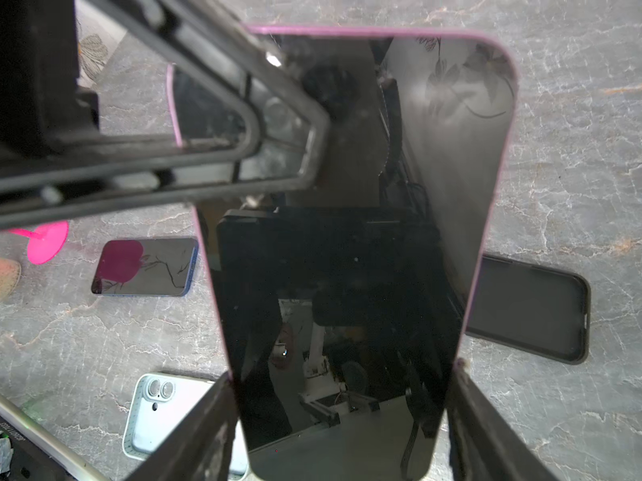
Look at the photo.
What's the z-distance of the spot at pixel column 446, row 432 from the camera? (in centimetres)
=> 23.2
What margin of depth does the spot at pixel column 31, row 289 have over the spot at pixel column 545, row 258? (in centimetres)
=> 18.9
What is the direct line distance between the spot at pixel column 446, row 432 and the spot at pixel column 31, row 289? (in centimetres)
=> 57.8
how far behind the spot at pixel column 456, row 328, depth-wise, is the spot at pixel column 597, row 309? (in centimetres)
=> 14.2
